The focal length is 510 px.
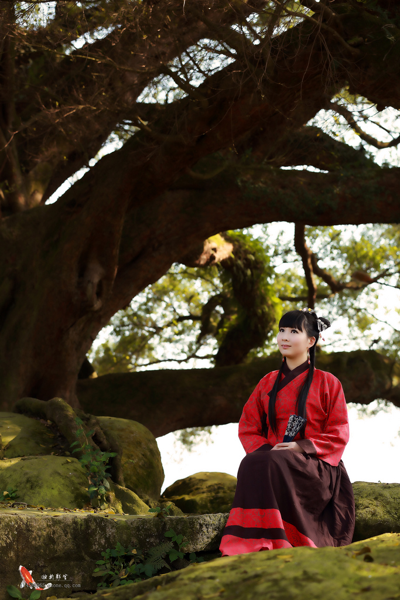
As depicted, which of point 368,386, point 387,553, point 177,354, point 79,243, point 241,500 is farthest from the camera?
point 177,354

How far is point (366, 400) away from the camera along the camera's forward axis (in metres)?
8.87

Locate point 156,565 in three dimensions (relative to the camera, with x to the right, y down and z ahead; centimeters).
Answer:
(-25, 153, 296)

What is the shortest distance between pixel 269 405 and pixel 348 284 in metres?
8.00

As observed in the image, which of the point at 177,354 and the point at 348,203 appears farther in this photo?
the point at 177,354

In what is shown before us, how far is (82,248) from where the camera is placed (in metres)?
6.63

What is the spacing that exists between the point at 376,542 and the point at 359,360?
23.7 feet

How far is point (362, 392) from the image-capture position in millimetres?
8711

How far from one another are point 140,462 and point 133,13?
4313 mm

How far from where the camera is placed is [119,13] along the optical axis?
461 cm

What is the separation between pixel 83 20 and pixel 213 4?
71.4 inches

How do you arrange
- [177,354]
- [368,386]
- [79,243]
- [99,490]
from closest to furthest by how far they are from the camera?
1. [99,490]
2. [79,243]
3. [368,386]
4. [177,354]

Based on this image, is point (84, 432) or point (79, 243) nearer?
point (84, 432)

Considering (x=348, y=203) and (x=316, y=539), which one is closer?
(x=316, y=539)

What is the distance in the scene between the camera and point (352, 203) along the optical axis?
7039 millimetres

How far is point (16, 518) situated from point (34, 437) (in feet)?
7.61

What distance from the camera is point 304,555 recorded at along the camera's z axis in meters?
1.77

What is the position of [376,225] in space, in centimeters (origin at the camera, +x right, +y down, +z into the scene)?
(387, -163, 1125)

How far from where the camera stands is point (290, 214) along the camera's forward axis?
23.1 ft

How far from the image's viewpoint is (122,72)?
241 inches

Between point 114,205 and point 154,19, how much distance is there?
2316 mm

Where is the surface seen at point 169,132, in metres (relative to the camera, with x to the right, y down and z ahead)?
(-0.37, -2.01, 6.16)

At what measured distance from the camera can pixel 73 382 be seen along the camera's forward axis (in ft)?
23.6
